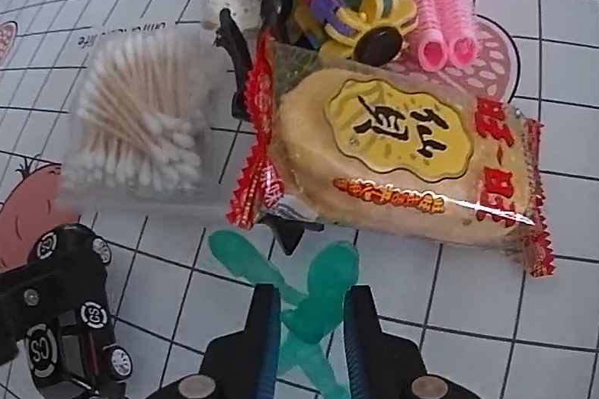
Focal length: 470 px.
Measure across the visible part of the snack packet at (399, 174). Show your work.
Physical size ≈ 4.5 cm
Opposite edges: (390, 231), (416, 75)
Size in pixels = sqrt((416 - 390)^2 + (231 - 75)^2) = 158 px
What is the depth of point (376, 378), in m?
0.08
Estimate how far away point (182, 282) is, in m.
0.17
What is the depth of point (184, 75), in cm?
18.2
